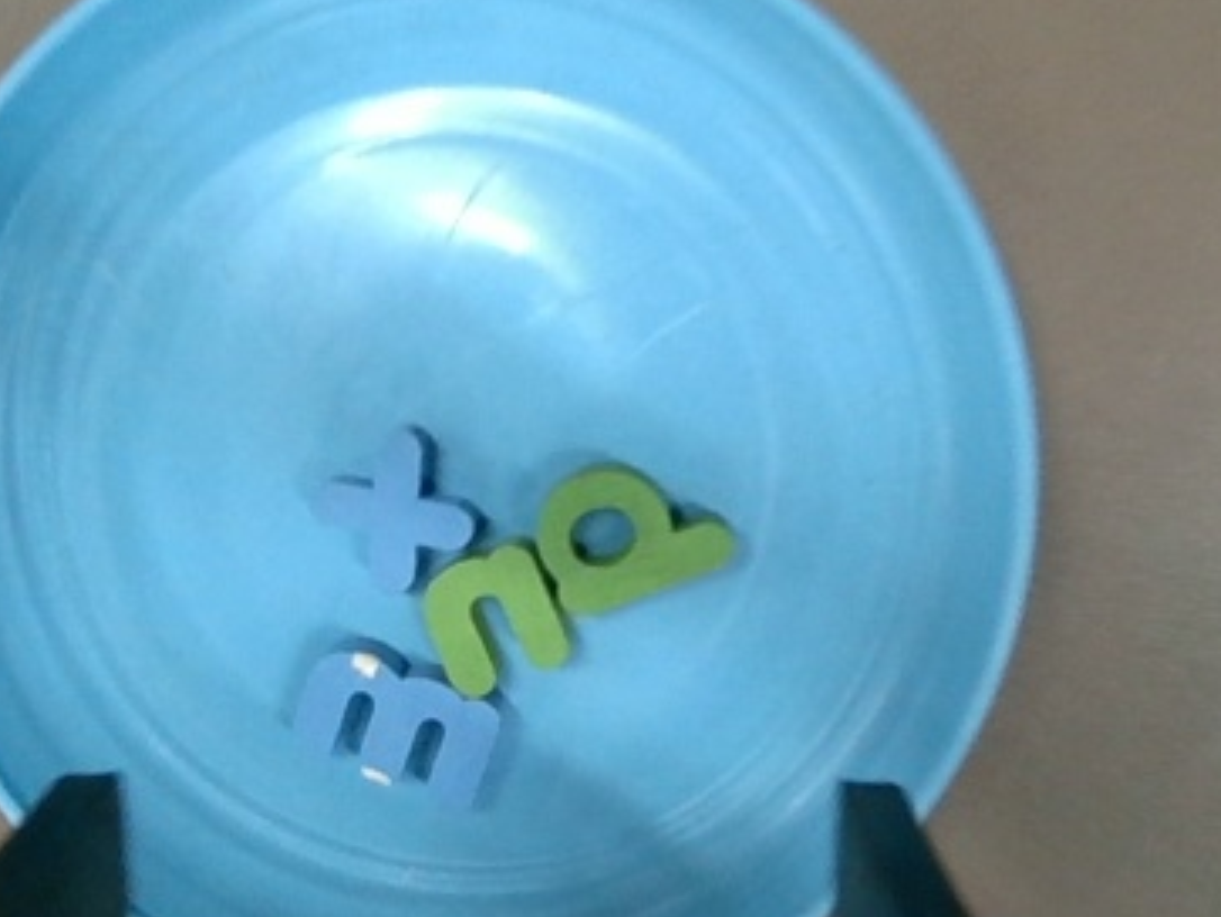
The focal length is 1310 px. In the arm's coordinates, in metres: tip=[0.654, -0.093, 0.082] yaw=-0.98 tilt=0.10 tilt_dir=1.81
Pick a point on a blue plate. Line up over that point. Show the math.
Blue plate: at (143, 150)
Where the gripper would land: (543, 682)
Gap right in the image ≈ -0.069 m
Gap up in the image ≈ 0.099 m
Image right, in the arm's axes = (cos(yaw), sin(yaw)) = (cos(-0.98), sin(-0.98)) = (0.557, -0.830)
Image up, in the arm's axes = (-sin(yaw), cos(yaw)) = (0.830, 0.557)
Move = gap right × image right + gap up × image up = -0.069 × (0.557, -0.830) + 0.099 × (0.830, 0.557) = (0.044, 0.112) m
Goal = tip + move = (0.654, -0.093) + (0.044, 0.112) = (0.698, 0.019) m
Distance to move = √(0.044² + 0.112²) = 0.120 m
Already lined up (within 0.02 m)? 0.120 ≥ 0.02, so no
